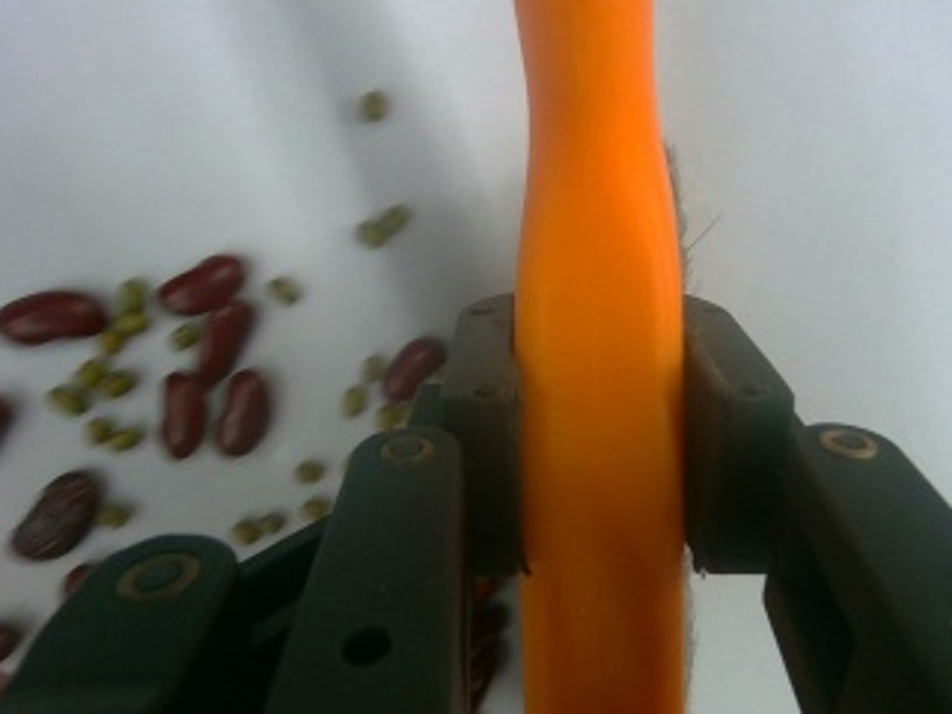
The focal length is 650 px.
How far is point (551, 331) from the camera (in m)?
0.077
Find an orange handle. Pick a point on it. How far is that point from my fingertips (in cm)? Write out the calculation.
Where the fingertips would meet: at (591, 406), depth ≈ 11.2 cm
Orange handle: at (599, 266), depth ≈ 7.6 cm
Ahead = object depth - fingertip depth = 7.6 - 11.2 = -3.6 cm
Right of the fingertips ≈ -0.2 cm
Down from the fingertips ≈ -1.9 cm
Straight-line distance = √(ahead² + right² + down²) = √((-3.6)² + (-0.2)² + (-1.9)²) = 4.1 cm
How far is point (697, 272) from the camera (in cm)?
14.6
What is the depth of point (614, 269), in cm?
7.7
